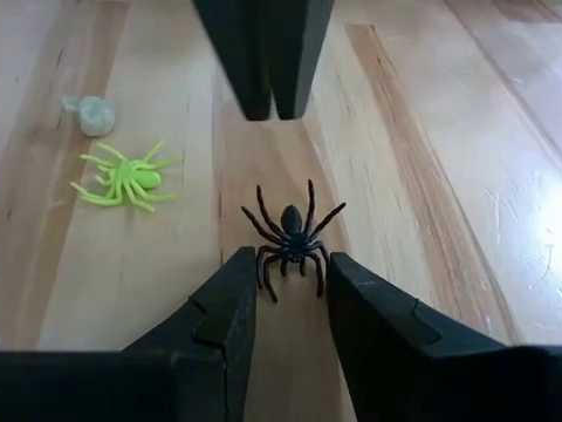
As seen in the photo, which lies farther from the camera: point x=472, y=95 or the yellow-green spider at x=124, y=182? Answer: point x=472, y=95
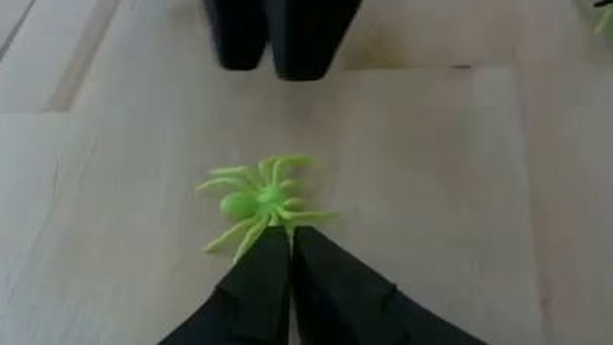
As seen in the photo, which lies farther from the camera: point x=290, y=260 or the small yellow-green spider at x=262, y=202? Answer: the small yellow-green spider at x=262, y=202
